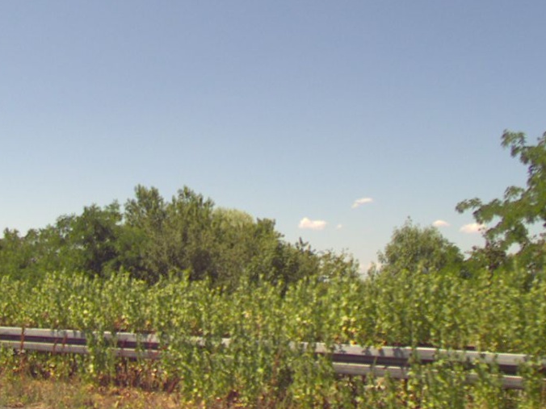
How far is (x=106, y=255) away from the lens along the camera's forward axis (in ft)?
136

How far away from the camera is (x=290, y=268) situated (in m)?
36.7

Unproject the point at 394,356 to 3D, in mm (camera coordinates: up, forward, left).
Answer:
(-1421, 7944, -1136)

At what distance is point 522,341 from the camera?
7552mm

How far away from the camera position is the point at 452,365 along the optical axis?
7620 mm

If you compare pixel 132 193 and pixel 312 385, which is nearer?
pixel 312 385

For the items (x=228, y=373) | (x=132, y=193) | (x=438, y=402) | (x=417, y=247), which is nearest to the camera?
(x=438, y=402)

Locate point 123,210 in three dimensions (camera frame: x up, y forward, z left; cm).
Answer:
(-28, 4482, 843)

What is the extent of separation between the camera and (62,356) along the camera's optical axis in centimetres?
1069

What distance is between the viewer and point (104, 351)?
374 inches

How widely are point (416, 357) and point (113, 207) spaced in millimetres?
36962

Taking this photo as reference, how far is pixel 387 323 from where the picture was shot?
820 centimetres

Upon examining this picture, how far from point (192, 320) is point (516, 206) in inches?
900

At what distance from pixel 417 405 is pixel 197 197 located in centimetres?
3867

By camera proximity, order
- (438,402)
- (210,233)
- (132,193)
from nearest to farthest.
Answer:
1. (438,402)
2. (210,233)
3. (132,193)

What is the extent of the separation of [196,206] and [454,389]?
34962 mm

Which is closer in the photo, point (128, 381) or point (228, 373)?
point (228, 373)

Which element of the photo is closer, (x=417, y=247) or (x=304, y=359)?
(x=304, y=359)

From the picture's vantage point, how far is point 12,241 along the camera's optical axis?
46.2m

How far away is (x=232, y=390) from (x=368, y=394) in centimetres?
200

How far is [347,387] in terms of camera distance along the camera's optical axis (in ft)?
23.3

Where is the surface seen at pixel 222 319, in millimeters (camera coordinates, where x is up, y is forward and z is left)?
(-1286, 9276, 592)

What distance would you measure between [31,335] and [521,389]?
632 cm
